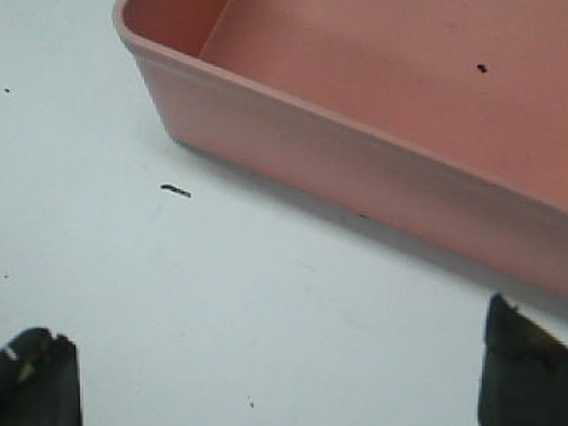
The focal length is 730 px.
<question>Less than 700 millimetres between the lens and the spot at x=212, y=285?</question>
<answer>yes</answer>
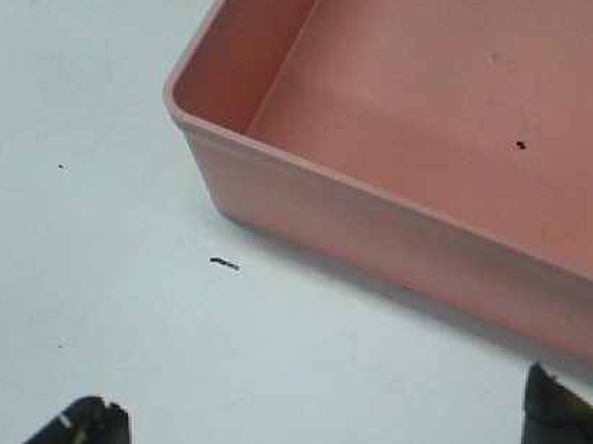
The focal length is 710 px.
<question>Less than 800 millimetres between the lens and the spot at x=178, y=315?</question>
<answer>yes</answer>
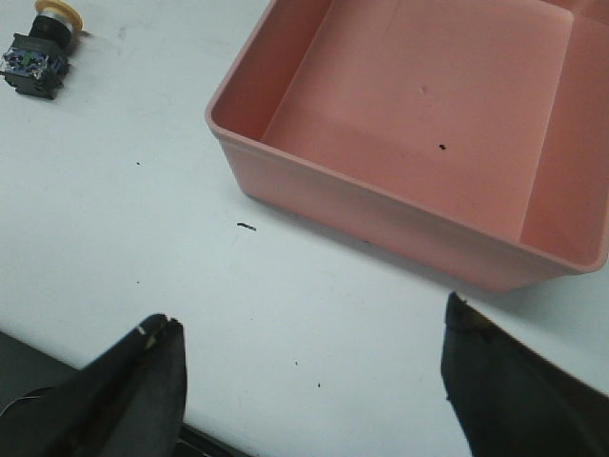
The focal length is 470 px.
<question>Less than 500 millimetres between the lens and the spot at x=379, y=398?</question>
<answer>yes</answer>
